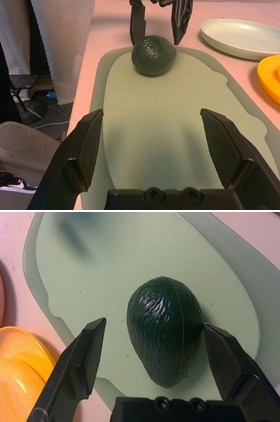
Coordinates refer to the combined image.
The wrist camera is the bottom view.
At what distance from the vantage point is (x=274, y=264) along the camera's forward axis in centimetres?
13.9

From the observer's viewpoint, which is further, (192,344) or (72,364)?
(192,344)

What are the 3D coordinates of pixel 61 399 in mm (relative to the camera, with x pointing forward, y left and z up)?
(68, 31, -33)

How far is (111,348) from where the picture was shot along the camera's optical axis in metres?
0.217

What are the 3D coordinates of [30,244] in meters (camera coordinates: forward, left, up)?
(0.269, 0.170, 0.115)

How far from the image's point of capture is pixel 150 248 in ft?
0.615

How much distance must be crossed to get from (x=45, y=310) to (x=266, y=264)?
0.284 metres

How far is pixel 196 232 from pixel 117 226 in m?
0.096

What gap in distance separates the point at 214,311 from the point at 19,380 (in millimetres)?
266

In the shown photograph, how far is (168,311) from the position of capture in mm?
114

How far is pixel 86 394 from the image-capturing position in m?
0.090

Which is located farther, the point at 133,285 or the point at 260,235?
the point at 133,285

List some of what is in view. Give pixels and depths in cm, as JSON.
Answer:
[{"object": "green mat", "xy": [105, 299], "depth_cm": 21.8}, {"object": "avocado", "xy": [165, 332], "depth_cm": 11.6}]

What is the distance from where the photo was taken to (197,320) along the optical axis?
12.6cm

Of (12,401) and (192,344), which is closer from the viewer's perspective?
(192,344)

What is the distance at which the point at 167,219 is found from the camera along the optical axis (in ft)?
0.584

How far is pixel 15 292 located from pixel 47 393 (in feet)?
0.970

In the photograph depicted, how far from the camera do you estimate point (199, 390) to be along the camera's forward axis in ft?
0.553
